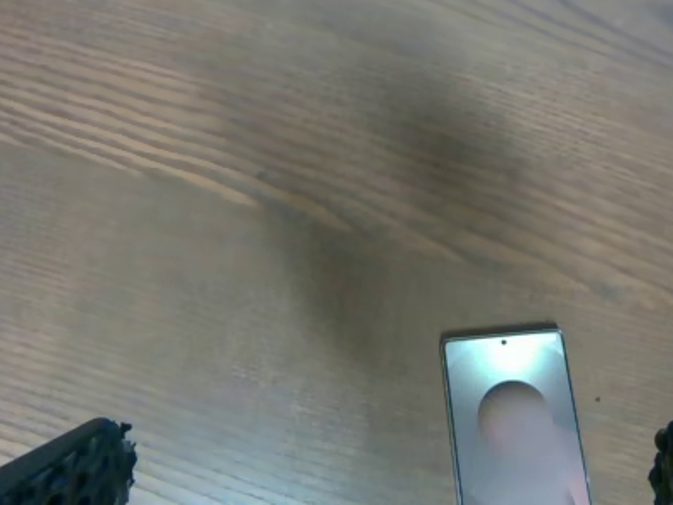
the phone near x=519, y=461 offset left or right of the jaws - Right: 7.1 centimetres
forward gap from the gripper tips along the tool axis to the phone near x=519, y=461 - 16.4 centimetres
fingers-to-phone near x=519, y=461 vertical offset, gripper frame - Down: 17.3 centimetres
